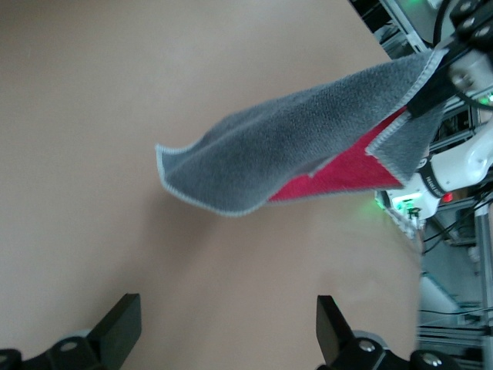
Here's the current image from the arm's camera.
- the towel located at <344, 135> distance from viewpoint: 0.243 metres
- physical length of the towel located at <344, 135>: 0.277 metres
